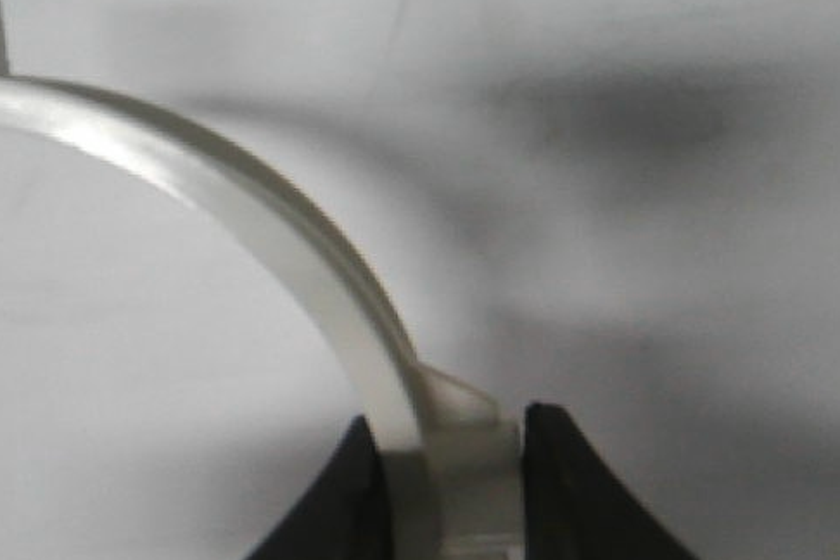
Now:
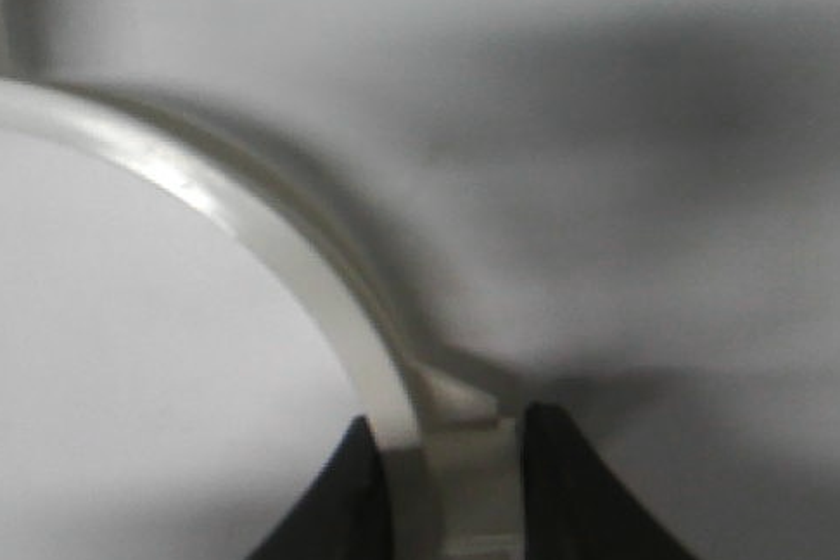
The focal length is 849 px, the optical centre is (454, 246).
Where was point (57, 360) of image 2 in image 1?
out of view
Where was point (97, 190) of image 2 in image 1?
out of view
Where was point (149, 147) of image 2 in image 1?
moved
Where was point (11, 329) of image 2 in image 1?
out of view
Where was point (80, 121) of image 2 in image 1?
moved
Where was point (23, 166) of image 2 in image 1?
out of view
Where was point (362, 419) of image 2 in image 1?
on the gripper
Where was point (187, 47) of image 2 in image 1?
out of view
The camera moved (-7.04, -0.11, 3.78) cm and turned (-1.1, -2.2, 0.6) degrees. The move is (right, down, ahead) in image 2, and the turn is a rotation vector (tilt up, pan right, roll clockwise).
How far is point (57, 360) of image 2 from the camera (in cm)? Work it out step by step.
Same point in image 1: out of view, so can't triangulate
Depth by eye ≈ 13.0 cm
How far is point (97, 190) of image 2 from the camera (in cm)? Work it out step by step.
Same point in image 1: out of view, so can't triangulate
Depth by eye ≈ 12.6 cm
